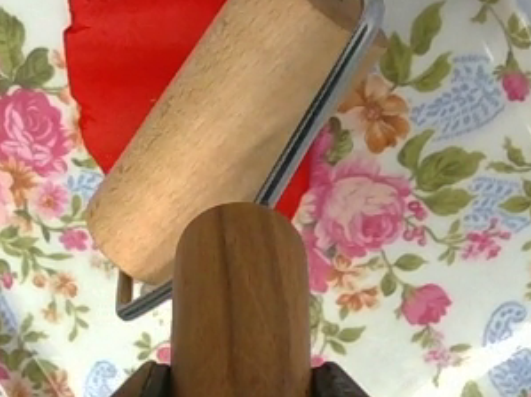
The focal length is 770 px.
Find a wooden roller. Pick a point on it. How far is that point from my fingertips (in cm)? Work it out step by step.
Where the fingertips would meet: at (241, 376), depth ≈ 14.9 cm
Wooden roller: at (192, 165), depth ≈ 20.1 cm
Forward = object depth − fingertip depth = 20.1 − 14.9 = 5.2 cm
Right of the fingertips ≈ -1.3 cm
Down from the fingertips ≈ -4.9 cm
Total distance = √(forward² + right² + down²) = √(5.2² + (-1.3)² + (-4.9)²) = 7.3 cm
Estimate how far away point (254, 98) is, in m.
0.188
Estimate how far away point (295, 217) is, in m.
0.259
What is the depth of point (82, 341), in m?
0.289
